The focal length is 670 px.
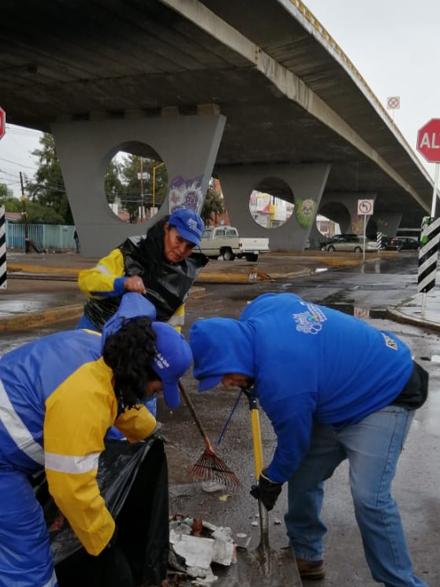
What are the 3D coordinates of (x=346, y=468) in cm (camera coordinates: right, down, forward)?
(85, 118, 453)

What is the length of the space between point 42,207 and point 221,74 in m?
44.0

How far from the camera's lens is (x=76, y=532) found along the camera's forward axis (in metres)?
2.11

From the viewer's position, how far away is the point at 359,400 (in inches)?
98.5

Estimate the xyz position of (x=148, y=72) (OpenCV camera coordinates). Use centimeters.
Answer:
(-210, -638, 1962)

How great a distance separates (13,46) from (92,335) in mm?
16606

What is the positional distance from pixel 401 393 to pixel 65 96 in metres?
21.8

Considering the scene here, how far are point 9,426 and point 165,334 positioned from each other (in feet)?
1.92

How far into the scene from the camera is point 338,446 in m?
2.81

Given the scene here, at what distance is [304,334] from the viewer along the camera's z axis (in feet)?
8.04

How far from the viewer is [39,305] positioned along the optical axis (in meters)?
11.8

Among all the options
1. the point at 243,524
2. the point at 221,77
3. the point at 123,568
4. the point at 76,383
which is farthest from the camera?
the point at 221,77

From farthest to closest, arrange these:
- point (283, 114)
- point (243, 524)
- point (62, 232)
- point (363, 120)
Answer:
point (62, 232), point (363, 120), point (283, 114), point (243, 524)

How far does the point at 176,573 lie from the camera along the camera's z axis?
281cm

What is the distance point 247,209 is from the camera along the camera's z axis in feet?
132

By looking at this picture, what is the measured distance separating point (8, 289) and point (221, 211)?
57.0 meters

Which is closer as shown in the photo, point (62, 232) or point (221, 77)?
point (221, 77)

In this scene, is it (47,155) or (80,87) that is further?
(47,155)

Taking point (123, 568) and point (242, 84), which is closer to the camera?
point (123, 568)

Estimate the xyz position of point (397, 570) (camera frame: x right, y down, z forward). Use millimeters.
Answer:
(664, 1038, 2503)

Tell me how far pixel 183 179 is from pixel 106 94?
4.04 meters

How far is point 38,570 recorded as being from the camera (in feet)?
7.04

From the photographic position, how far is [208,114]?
23.7 meters
